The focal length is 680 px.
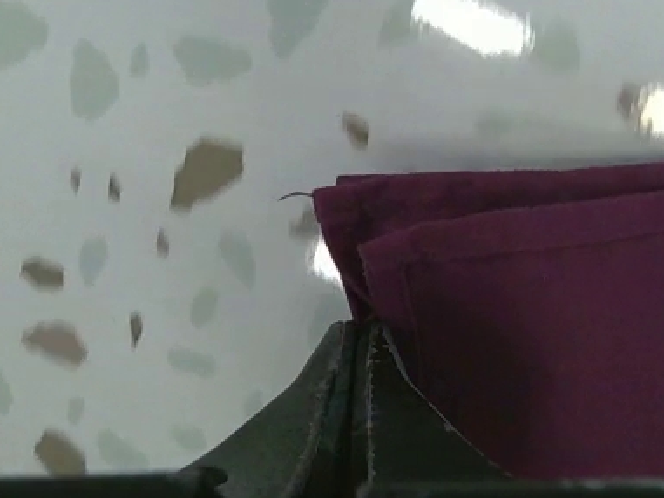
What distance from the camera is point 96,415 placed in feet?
0.68

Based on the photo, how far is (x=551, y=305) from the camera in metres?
0.15

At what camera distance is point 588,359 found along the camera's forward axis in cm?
15.4

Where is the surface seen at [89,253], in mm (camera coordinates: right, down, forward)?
(-67, 1, 195)

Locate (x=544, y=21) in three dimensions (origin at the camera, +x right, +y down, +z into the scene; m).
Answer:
(0.047, -0.051, 0.145)

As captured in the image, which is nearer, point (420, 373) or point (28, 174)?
point (420, 373)

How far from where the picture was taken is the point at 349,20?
0.16m

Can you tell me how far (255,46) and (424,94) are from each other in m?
0.04

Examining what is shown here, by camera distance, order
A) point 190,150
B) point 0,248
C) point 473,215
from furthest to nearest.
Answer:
point 0,248 > point 190,150 > point 473,215

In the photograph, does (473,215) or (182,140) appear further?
(182,140)

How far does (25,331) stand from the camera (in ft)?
0.68

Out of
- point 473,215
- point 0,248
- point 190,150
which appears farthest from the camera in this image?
point 0,248

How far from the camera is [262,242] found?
178 millimetres

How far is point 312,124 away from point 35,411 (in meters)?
0.12

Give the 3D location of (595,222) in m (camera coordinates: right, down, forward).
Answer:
(0.058, -0.006, 0.145)

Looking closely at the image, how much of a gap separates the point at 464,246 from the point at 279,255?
4.9cm

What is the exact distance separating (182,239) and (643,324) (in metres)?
0.12

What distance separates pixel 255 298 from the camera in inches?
7.17

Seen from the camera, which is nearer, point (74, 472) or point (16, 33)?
point (16, 33)

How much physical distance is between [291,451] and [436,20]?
108mm

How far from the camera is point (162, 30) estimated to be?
6.87 inches

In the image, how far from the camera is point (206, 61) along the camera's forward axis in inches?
6.79

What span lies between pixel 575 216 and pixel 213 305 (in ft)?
0.32
